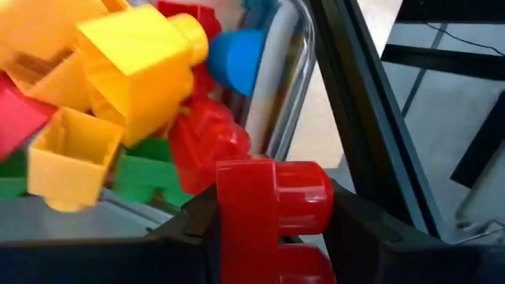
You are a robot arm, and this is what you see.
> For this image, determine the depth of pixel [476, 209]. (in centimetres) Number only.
45.3
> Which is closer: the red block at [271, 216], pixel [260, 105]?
red block at [271, 216]
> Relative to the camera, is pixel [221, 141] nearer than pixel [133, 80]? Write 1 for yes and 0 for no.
0
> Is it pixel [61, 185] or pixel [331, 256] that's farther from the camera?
pixel [61, 185]
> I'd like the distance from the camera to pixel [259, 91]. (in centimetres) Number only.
21.6
